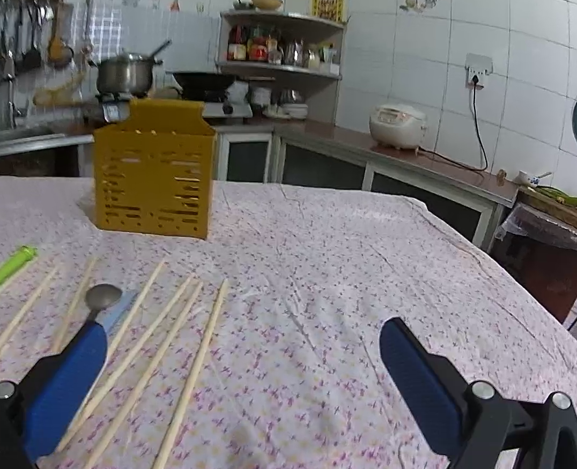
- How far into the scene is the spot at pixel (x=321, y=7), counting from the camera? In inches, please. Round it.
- 70 in.
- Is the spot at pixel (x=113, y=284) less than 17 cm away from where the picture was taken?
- Nope.
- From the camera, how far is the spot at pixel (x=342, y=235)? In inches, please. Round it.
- 19 in.
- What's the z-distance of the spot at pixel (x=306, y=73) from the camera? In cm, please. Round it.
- 201 cm.
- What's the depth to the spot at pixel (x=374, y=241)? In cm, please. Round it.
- 49 cm.
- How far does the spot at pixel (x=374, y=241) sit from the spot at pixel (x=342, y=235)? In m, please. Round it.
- 0.05 m.
